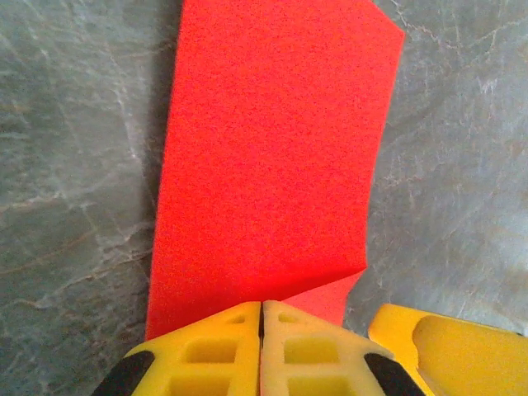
Operator: With depth held fixed, what translation aligns the gripper with the red paper at <283, 82>? No need to be exact.
Robot: Right by 5 millimetres, up by 61 millimetres
Operator: Estimate how much forward motion is left before the fingertips draw level with the red paper at <283, 82>. No need to be exact.
Robot: 37 millimetres
